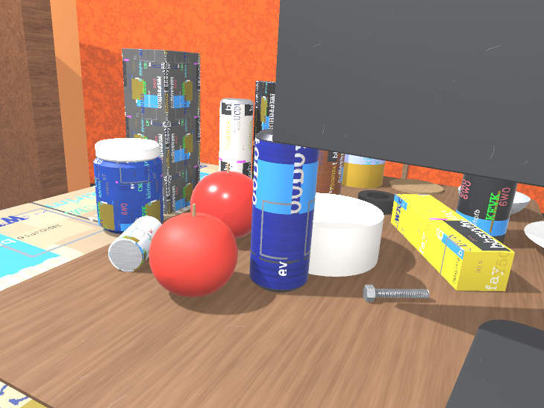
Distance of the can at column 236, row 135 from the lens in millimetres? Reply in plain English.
Estimated at 655mm.
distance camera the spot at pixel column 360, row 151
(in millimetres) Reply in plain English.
Roughly 271mm.
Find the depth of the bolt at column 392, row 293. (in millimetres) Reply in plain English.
Its depth is about 357mm.
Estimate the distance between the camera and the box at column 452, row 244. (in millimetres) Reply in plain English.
I'd estimate 393mm.
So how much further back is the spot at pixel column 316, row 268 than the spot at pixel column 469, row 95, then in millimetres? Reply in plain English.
168mm.
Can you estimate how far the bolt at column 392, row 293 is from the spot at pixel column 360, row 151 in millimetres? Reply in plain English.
I'd say 146mm.
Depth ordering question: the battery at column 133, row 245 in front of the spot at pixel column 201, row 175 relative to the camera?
Yes.
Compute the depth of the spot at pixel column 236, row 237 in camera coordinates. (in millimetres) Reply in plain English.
The depth is 451mm.
